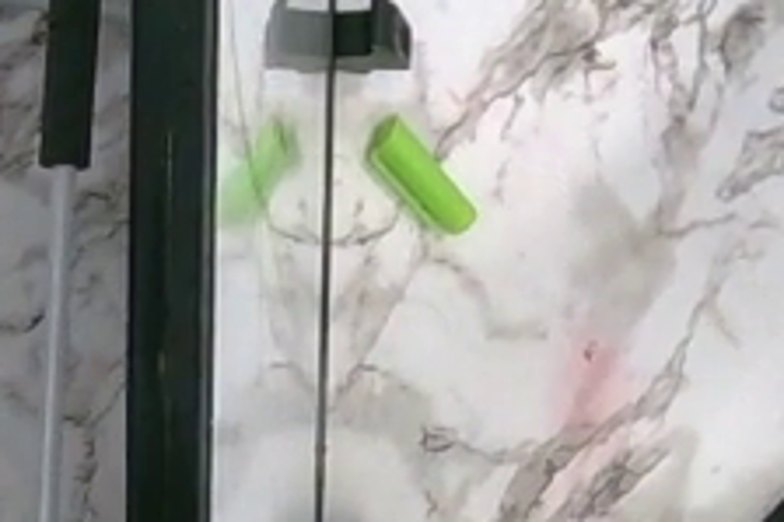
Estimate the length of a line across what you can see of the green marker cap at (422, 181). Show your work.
Real size ≈ 4.3 cm
Endpoints: (373, 129), (467, 229)
Size in the image = √((467 − 373)² + (229 − 129)²) = 137 px
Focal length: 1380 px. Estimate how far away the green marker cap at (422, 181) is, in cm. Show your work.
Distance from the camera = focal length × real size ÷ size in the image = 1380 × 4.3 ÷ 137 = 43.3 cm
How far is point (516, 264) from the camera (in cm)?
44.5
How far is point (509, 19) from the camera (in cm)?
43.3
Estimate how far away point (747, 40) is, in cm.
48.6
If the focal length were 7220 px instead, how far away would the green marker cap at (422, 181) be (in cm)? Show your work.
Distance from the camera = focal length × real size ÷ size in the image = 7220 × 4.3 ÷ 137 = 226.6 cm
